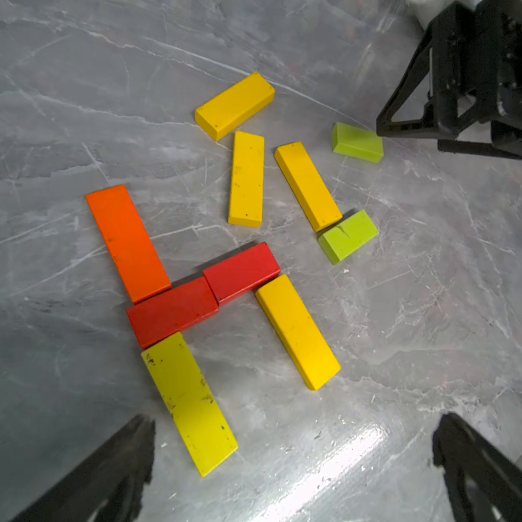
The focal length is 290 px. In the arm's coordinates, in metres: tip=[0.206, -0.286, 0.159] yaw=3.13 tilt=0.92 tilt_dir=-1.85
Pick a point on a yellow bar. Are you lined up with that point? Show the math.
Yellow bar: pixel (209, 441)
Where the gripper would land if it went straight down: (238, 410)
Gap right in the picture ≈ -0.020 m
Gap up in the picture ≈ -0.017 m
Picture right, in the arm's axes = (cos(yaw), sin(yaw)) = (cos(3.13), sin(3.13)) = (-1.000, 0.012)
Picture up, in the arm's axes = (-sin(yaw), cos(yaw)) = (-0.012, -1.000)
Move = gap right × picture right + gap up × picture up = -0.020 × (-1.000, 0.012) + (-0.017) × (-0.012, -1.000) = (0.020, 0.017) m
Goal = tip + move = (0.206, -0.286) + (0.020, 0.017) = (0.226, -0.269) m
Distance to move = √(0.020² + 0.017²) = 0.026 m
Lined up (within 0.02 m)? 0.026 ≥ 0.02, so no
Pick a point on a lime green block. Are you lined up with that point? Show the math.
Lime green block: pixel (357, 142)
Where the gripper would land if it went straight down: (238, 410)
Gap right in the picture ≈ 0.112 m
Gap up in the picture ≈ 0.264 m
Picture right, in the arm's axes = (cos(yaw), sin(yaw)) = (cos(3.13), sin(3.13)) = (-1.000, 0.012)
Picture up, in the arm's axes = (-sin(yaw), cos(yaw)) = (-0.012, -1.000)
Move = gap right × picture right + gap up × picture up = 0.112 × (-1.000, 0.012) + 0.264 × (-0.012, -1.000) = (-0.115, -0.263) m
Goal = tip + move = (0.206, -0.286) + (-0.115, -0.263) = (0.091, -0.549) m
Distance to move = √((-0.115)² + (-0.263)²) = 0.287 m
Lined up (within 0.02 m)? 0.287 ≥ 0.02, so no
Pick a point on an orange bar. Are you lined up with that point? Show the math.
Orange bar: pixel (131, 249)
Where the gripper would land if it went straight down: (238, 410)
Gap right in the picture ≈ -0.092 m
Gap up in the picture ≈ 0.107 m
Picture right, in the arm's axes = (cos(yaw), sin(yaw)) = (cos(3.13), sin(3.13)) = (-1.000, 0.012)
Picture up, in the arm's axes = (-sin(yaw), cos(yaw)) = (-0.012, -1.000)
Move = gap right × picture right + gap up × picture up = -0.092 × (-1.000, 0.012) + 0.107 × (-0.012, -1.000) = (0.091, -0.108) m
Goal = tip + move = (0.206, -0.286) + (0.091, -0.108) = (0.297, -0.394) m
Distance to move = √(0.091² + (-0.108)²) = 0.141 m
Lined up (within 0.02 m)? 0.141 ≥ 0.02, so no
